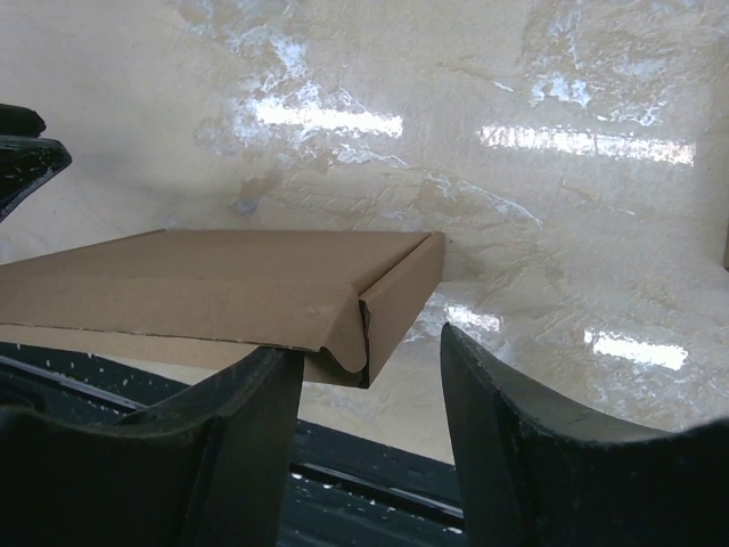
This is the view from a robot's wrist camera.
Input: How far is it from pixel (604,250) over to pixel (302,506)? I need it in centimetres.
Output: 26.3
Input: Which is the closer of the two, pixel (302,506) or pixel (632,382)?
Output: pixel (632,382)
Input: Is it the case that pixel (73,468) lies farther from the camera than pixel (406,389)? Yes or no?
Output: No
